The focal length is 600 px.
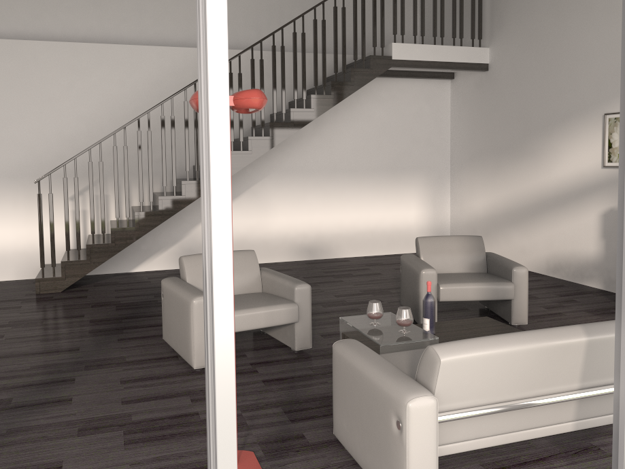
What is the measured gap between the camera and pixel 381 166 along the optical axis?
29.8ft

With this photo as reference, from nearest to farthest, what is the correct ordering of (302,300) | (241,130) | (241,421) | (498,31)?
(241,421), (302,300), (241,130), (498,31)

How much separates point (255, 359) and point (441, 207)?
5.72 m

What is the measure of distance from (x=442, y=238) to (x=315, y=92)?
284 centimetres

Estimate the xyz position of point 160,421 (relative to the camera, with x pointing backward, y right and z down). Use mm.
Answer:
(-3480, -862, 1058)

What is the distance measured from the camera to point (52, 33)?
328 inches

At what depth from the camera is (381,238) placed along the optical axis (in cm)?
922

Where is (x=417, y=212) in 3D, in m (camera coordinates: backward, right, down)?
(-9.37, 1.63, -0.35)

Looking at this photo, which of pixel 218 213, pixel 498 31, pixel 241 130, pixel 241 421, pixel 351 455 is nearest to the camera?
pixel 218 213

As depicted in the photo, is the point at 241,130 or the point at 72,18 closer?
the point at 241,130

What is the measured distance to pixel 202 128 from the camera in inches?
64.4

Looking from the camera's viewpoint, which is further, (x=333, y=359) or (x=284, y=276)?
(x=284, y=276)

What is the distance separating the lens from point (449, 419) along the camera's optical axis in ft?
8.26

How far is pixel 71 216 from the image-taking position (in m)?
7.75

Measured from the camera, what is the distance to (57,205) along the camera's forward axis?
768cm

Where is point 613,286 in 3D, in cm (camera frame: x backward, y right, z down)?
(-656, 324, 56)

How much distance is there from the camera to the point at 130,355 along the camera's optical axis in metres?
4.63

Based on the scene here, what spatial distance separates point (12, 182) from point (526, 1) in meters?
6.87

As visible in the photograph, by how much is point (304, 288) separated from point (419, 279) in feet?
3.73

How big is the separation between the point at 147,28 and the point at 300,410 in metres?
6.95

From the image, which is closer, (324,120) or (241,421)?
(241,421)

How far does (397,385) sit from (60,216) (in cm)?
636

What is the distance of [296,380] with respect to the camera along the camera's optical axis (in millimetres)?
4075
